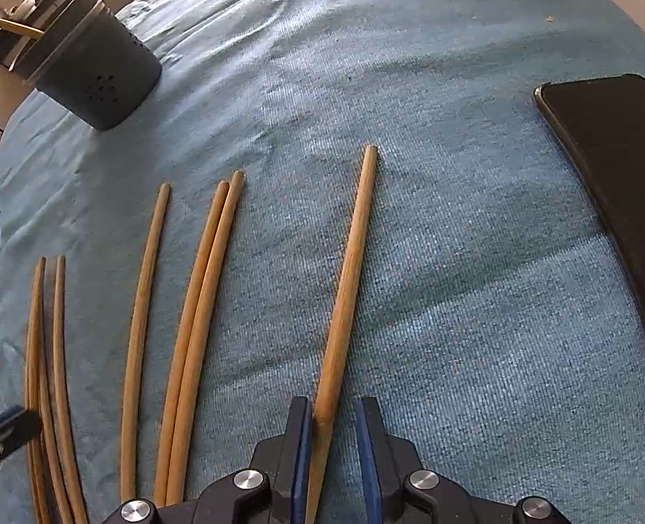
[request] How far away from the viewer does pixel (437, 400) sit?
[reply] It's roughly 0.114 m from the lens.
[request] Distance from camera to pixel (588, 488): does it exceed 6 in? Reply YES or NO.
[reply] NO
